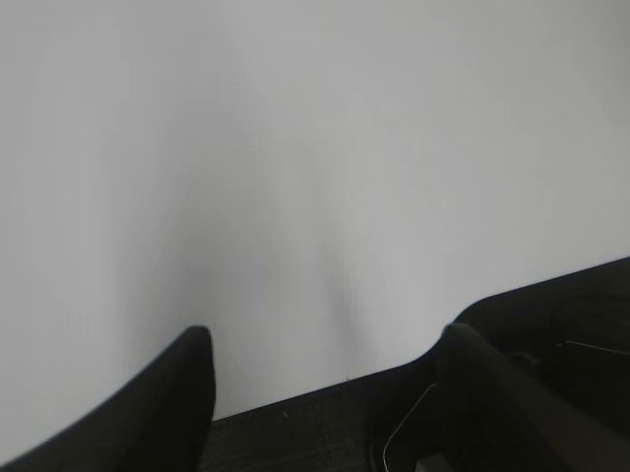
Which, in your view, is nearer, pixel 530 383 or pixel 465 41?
pixel 530 383

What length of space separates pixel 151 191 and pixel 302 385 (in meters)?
0.153

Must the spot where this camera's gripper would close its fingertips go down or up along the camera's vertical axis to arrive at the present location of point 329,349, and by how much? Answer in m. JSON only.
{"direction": "down", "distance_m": 0.041}

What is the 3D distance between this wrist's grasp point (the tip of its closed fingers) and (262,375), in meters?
0.174

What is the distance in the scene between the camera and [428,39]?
1.071 feet

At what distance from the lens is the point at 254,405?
0.913 feet

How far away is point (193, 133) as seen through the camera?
31.9 cm

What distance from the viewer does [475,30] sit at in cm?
32.6

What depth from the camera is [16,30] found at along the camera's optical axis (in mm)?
345

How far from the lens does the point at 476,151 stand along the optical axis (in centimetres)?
30.6

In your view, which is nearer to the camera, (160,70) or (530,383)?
(530,383)

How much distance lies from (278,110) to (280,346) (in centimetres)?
15.1

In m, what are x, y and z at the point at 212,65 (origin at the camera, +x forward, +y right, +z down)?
(0.330, -0.070, -0.105)

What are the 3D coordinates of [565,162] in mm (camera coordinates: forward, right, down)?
(302, 155, -35)

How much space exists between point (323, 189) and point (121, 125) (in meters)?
0.141

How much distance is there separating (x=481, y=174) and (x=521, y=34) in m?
0.102

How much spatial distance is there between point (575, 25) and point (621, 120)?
72mm

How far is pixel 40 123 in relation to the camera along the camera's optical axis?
0.325 metres

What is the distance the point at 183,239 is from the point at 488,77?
0.729 feet

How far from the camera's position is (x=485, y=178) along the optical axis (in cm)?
30.2

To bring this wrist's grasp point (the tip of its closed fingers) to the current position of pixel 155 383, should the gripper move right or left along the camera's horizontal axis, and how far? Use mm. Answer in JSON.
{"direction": "left", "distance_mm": 32}

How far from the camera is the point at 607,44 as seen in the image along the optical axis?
319mm

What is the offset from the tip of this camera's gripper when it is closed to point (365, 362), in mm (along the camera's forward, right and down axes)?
(161, 27, 47)

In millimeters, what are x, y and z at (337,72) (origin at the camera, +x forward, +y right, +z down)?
(324, 15, -99)
